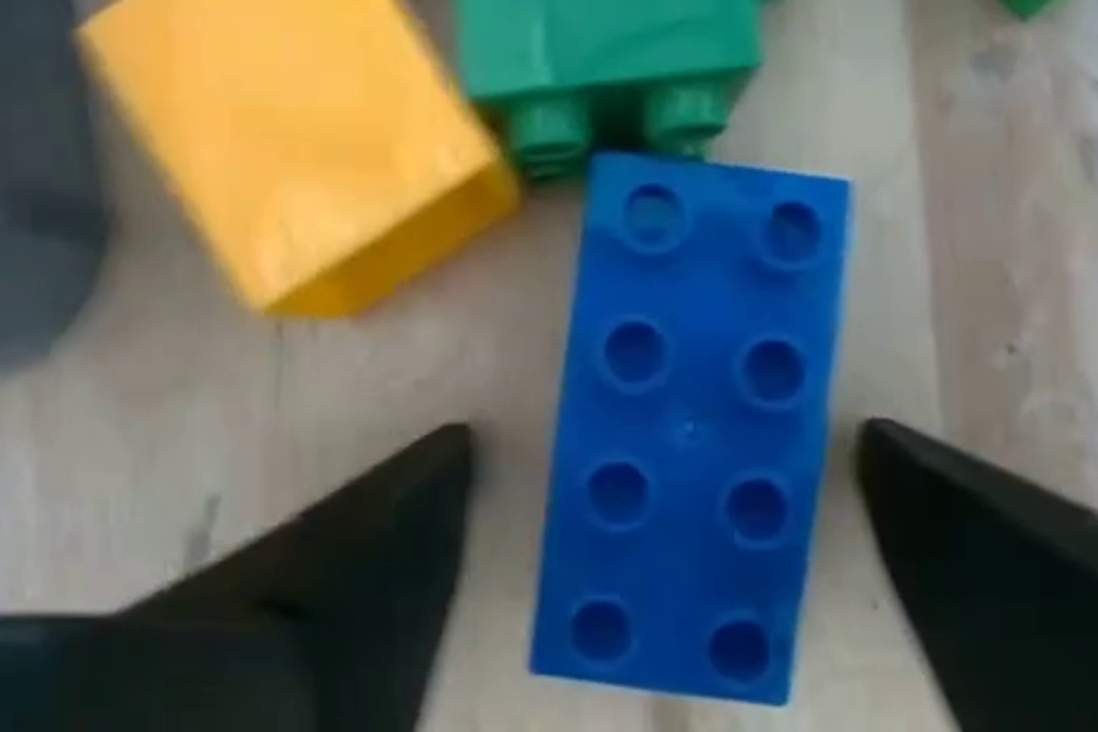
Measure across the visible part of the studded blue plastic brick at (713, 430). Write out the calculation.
True size ≈ 3.0 cm
Edges: (561, 411), (825, 444)
Apparent size = √((825 - 561)² + (444 - 411)²) = 266 px
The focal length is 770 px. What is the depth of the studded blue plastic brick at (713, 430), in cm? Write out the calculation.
Depth = focal length × true size / apparent size = 770 × 3.0 / 266 = 8.7 cm
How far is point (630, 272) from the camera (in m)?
0.088
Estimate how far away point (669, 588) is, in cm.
8.7
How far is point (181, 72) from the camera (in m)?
0.077
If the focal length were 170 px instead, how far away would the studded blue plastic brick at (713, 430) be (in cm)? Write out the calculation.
Depth = focal length × true size / apparent size = 170 × 3.0 / 266 = 1.9 cm
